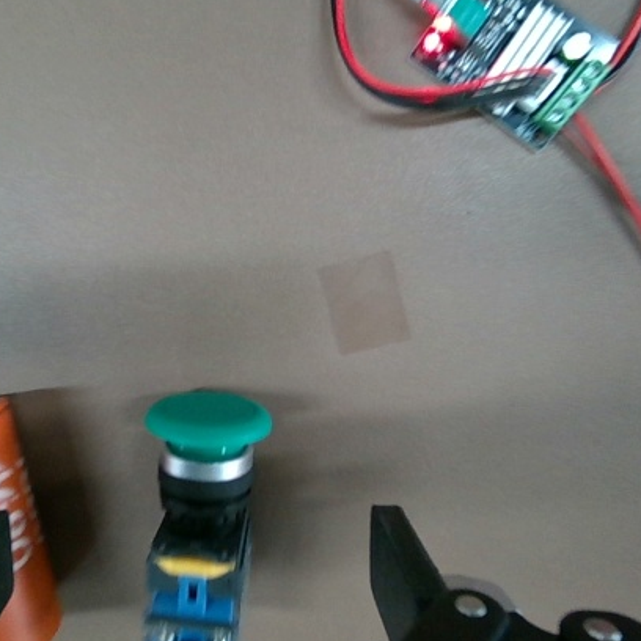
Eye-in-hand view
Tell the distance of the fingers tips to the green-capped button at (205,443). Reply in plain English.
Roughly 22 mm.

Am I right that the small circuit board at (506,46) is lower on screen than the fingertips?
No.

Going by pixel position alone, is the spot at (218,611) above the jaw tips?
No.

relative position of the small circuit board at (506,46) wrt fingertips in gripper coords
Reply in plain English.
Move the gripper 90 mm right, 132 mm up and 24 mm forward.

